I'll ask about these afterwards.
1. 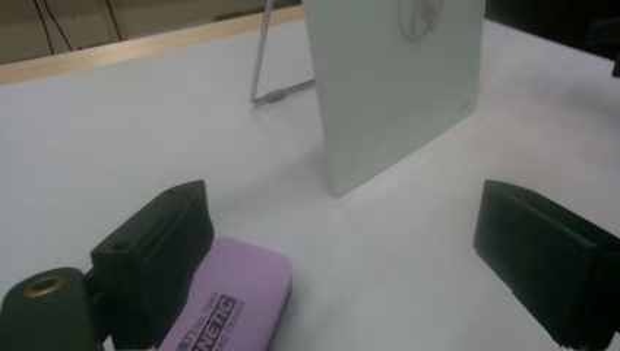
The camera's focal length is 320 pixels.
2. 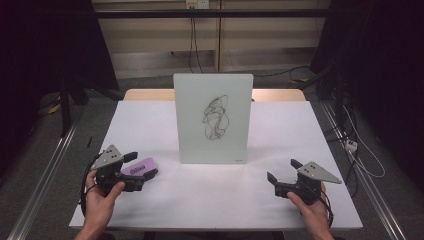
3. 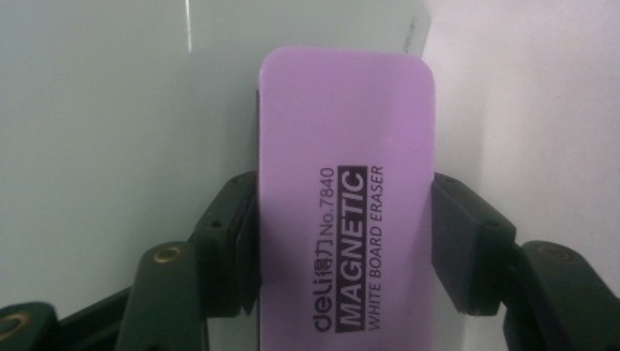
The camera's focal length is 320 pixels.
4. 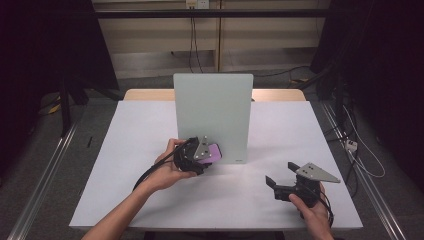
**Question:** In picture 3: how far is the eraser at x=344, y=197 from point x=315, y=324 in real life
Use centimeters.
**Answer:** 3.2

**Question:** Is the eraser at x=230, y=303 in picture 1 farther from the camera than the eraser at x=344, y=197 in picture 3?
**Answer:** yes

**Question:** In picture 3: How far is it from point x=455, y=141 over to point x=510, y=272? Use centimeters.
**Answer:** 10.3

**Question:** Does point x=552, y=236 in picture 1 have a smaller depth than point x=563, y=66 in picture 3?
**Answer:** yes

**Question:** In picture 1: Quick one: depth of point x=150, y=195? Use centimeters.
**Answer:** 23.9

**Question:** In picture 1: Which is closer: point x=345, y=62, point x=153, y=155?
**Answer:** point x=345, y=62

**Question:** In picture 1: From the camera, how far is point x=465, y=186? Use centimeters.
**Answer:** 26.9

